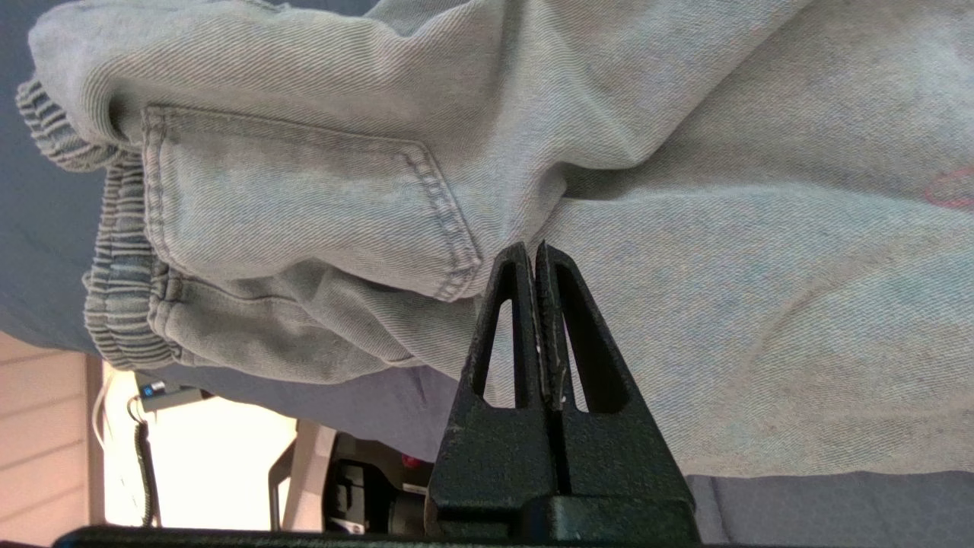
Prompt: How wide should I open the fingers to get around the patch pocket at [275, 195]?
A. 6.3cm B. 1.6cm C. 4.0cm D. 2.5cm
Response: A

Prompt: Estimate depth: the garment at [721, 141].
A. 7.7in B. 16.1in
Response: A

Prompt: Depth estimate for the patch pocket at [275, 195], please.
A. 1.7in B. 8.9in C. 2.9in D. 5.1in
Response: B

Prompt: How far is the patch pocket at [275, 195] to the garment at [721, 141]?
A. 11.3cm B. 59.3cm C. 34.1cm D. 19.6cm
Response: D

